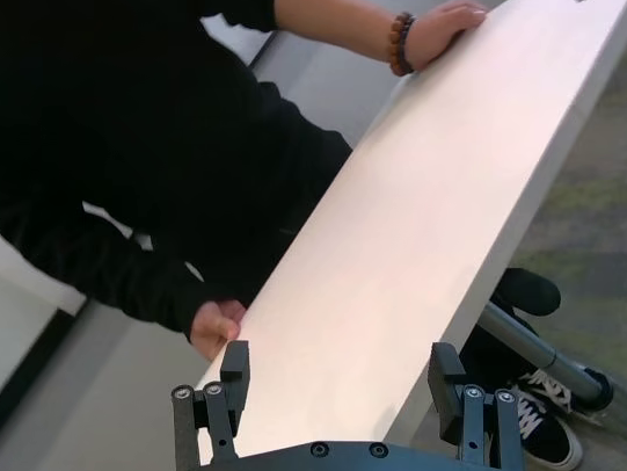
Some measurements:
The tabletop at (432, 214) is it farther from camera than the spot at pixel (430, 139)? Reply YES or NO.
NO
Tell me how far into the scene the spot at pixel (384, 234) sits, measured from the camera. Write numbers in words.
sixteen inches
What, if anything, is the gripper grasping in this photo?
Nothing appears to be grasped
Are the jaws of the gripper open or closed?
The jaws of the gripper are open.
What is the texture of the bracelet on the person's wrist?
The bracelet has a beaded texture made up of rounded beads.
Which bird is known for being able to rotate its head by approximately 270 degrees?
The owl
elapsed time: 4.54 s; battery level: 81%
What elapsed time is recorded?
4.54 s
